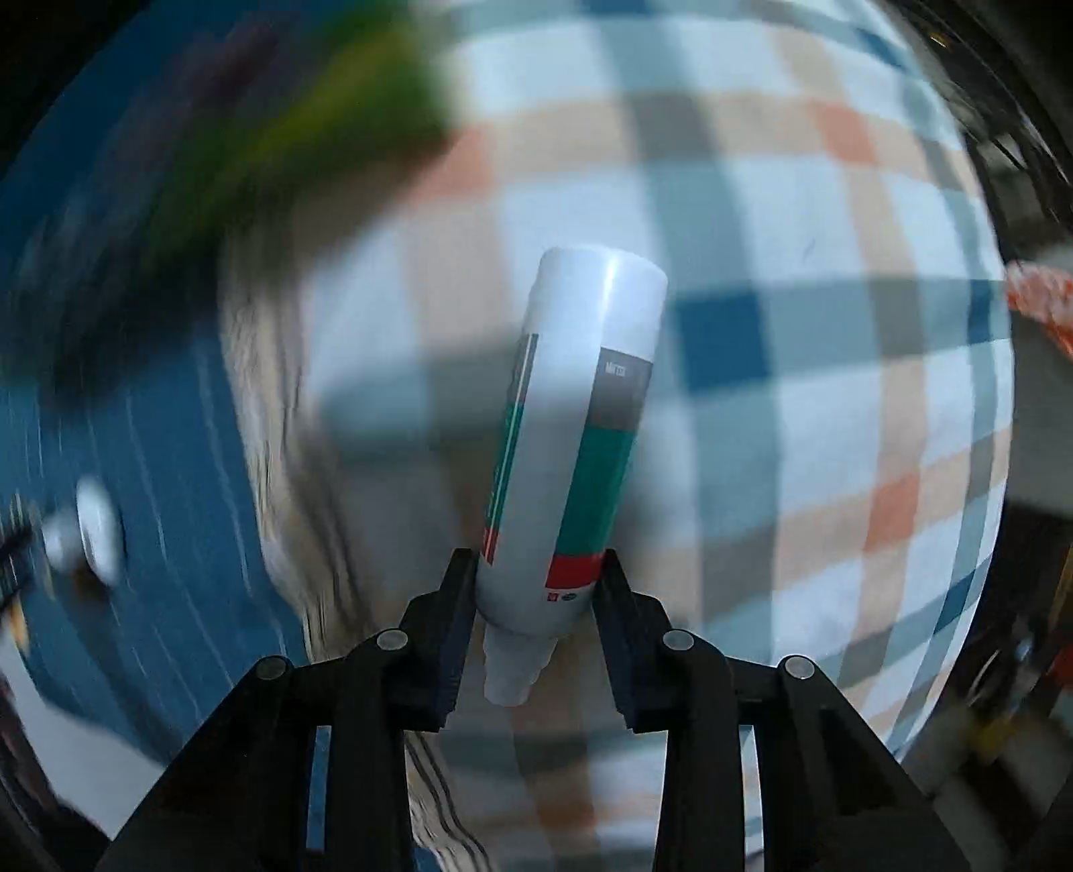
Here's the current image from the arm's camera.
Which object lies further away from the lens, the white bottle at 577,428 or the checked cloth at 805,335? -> the checked cloth
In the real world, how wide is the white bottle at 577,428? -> 2.9 centimetres
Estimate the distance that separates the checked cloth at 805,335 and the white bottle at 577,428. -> 10.7 centimetres
